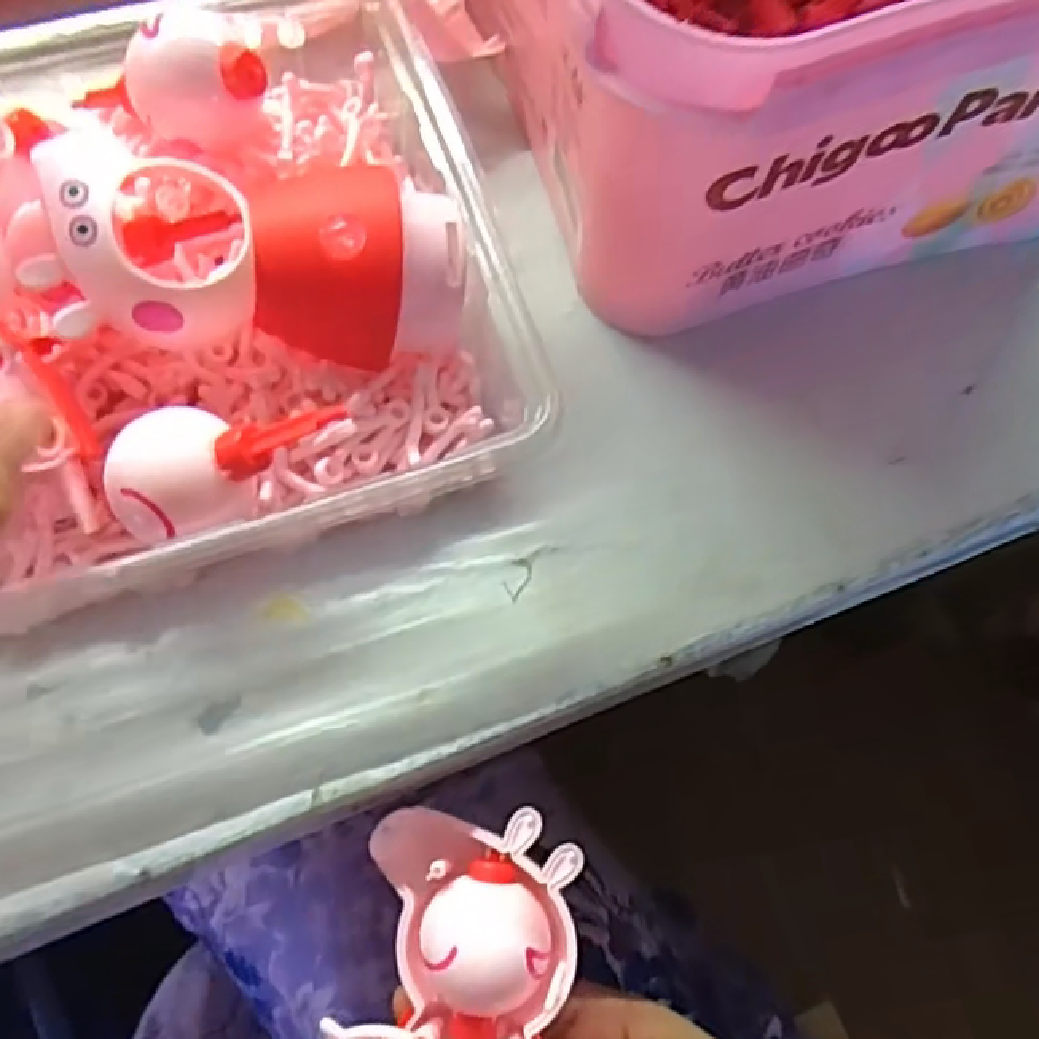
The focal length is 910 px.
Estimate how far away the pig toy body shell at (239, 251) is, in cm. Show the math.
Opposite edges: (17, 263), (462, 311)
Real size ≈ 11.5 cm
Apparent size = √((462 − 17)² + (311 − 263)²) = 448 px
Distance = focal length × real size / apparent size = 910 × 11.5 / 448 = 23.4 cm
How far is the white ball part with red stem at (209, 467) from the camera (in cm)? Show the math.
Opposite edges: (101, 481), (347, 414)
Real size ≈ 6.3 cm
Apparent size = √((347 − 101)² + (481 − 414)²) = 255 px
Distance = focal length × real size / apparent size = 910 × 6.3 / 255 = 22.5 cm
